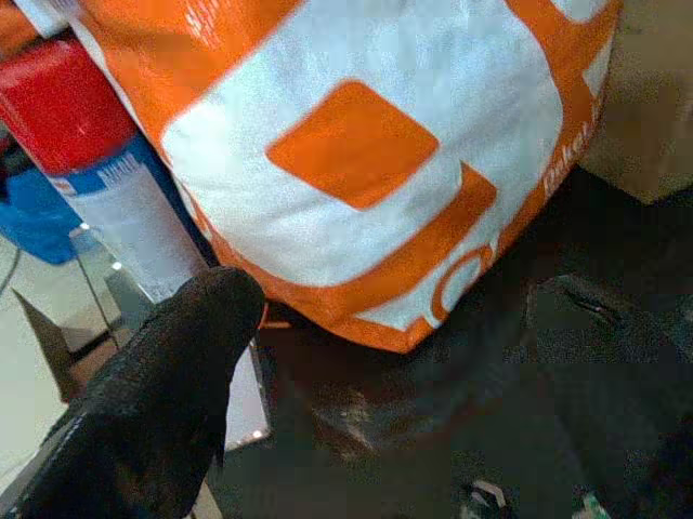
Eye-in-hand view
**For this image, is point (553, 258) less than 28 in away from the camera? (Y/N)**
Y

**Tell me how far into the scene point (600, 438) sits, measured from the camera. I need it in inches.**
2.8 in

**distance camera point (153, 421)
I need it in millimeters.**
61 mm

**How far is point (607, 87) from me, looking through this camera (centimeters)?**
30.5 cm

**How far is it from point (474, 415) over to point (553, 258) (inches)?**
5.1 in

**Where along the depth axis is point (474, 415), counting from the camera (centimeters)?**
25.9 cm

